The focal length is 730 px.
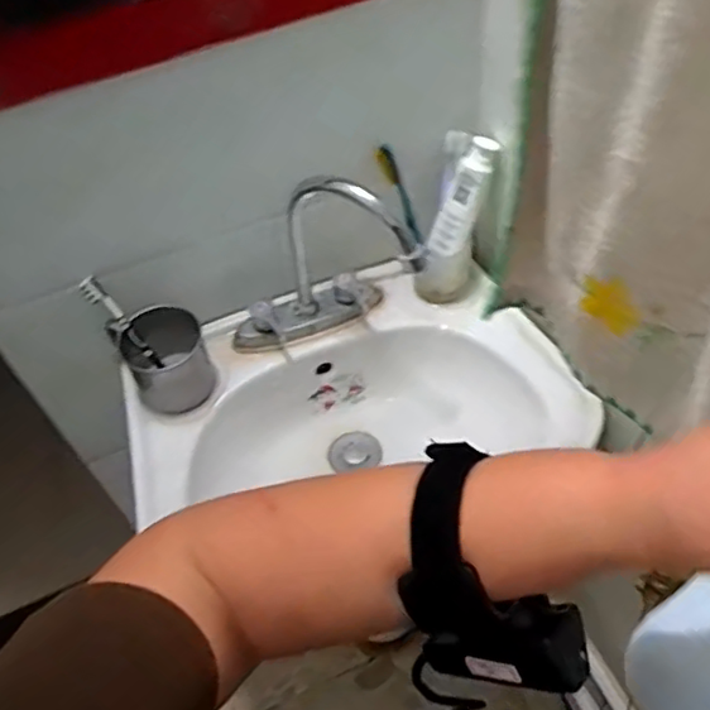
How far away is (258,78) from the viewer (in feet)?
2.27

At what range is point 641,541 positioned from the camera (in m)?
0.26

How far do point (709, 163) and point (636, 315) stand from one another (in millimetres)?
124

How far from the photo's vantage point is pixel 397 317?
0.88m

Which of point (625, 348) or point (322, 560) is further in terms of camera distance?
point (625, 348)

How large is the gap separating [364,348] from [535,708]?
2.627 feet

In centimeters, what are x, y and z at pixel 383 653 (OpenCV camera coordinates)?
(5.3, 56.1, 137.3)

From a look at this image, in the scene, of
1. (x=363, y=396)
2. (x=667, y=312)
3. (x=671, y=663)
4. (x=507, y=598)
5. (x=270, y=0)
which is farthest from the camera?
(x=363, y=396)

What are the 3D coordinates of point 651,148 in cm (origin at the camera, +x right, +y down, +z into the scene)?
(13.9, -9.7, 34.2)

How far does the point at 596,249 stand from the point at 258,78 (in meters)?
0.41

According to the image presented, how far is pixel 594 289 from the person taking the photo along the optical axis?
1.480 ft

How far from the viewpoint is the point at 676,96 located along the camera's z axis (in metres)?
0.32

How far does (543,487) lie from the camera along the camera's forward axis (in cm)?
27.9

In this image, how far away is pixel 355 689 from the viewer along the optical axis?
1357 mm

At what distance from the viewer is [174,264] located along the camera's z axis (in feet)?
2.64

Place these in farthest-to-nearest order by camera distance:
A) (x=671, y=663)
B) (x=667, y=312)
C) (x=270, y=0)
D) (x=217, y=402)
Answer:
(x=217, y=402), (x=270, y=0), (x=667, y=312), (x=671, y=663)

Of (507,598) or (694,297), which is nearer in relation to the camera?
(507,598)

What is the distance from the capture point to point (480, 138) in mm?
787

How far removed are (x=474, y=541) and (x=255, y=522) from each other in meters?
0.09

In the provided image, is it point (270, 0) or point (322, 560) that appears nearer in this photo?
point (322, 560)

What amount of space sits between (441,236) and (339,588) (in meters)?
0.60

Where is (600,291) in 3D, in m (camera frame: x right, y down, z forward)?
(0.150, -0.039, 0.446)

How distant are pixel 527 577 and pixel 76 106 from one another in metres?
0.56
